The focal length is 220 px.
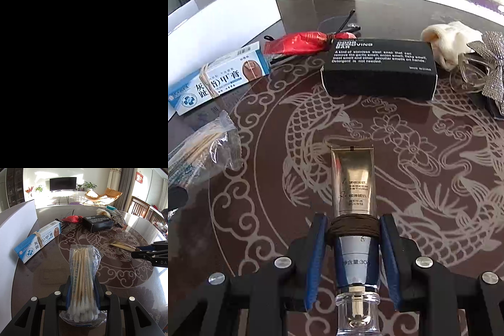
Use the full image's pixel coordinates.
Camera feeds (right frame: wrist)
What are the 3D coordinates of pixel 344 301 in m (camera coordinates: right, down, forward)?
(0.003, 0.062, 0.090)

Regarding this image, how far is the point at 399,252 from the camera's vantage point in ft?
0.297

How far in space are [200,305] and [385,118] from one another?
18.5cm

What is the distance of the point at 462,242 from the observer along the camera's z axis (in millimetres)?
129

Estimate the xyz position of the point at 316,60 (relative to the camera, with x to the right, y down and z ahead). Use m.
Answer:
(-0.025, -0.129, 0.245)

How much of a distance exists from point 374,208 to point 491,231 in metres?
0.093

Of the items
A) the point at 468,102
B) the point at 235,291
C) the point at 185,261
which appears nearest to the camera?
the point at 235,291

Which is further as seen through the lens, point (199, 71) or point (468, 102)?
point (199, 71)

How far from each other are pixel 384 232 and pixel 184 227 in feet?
0.593

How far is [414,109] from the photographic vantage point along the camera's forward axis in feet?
0.615

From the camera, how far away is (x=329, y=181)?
16.8 cm

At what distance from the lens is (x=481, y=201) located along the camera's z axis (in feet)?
0.455

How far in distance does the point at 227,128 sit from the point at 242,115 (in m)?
0.057

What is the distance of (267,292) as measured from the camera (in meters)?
0.065

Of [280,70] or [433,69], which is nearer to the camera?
[433,69]

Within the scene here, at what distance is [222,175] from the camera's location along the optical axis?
0.616 ft

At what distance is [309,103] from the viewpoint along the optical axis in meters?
0.211
